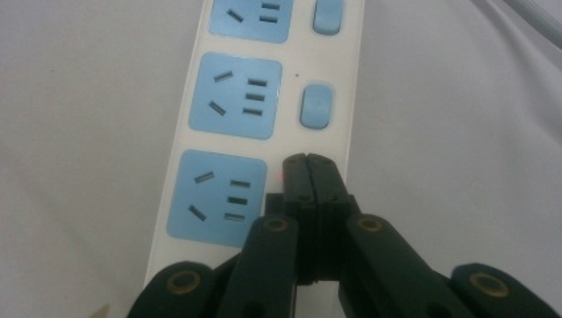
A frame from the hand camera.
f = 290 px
Q1. After the wrist spins the camera half a turn around its viewing axis, where would the strip be relative to the blue switch: left or right?
A1. right

Q2. From the camera's view, the space between the strip and the blue switch lies on which side of the blue switch, right or left?
A2. left

